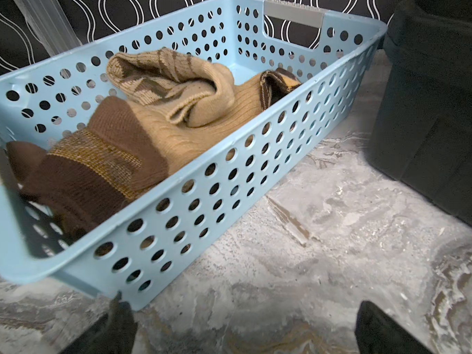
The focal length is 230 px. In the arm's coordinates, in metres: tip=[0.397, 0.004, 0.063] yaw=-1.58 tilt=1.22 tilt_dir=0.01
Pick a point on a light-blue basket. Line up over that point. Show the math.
Light-blue basket: pixel (206, 203)
Spot straight below the gripper: (251, 344)
Offset right in the image ≈ -0.024 m
Offset up in the image ≈ 0.058 m
Image right, in the arm's axes = (cos(yaw), sin(yaw)) = (cos(-1.58), sin(-1.58)) = (-0.009, -1.000)
Image up, in the arm's axes = (-sin(yaw), cos(yaw)) = (1.000, -0.009)
Move = offset right * image right + offset up * image up = -0.024 * (-0.009, -1.000) + 0.058 * (1.000, -0.009) = (0.058, 0.023) m
Goal = tip + move = (0.397, 0.004) + (0.058, 0.023) = (0.455, 0.027) m
Length of the move = sqrt(0.058^2 + 0.023^2) = 0.062 m
Lined up to begin with (within 0.02 m)? 0.062 >= 0.02, so no
